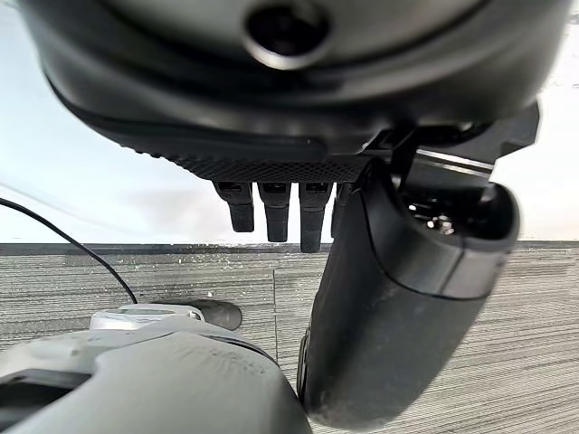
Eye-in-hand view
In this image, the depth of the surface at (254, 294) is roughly 616 millimetres.
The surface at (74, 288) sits 549 millimetres from the camera.
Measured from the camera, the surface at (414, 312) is 57 millimetres away.
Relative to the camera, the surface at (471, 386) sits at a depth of 699 millimetres.
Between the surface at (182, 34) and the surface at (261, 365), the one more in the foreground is the surface at (182, 34).
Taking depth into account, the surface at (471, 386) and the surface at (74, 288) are 944 millimetres apart.
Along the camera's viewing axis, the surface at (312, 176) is 88 millimetres out.
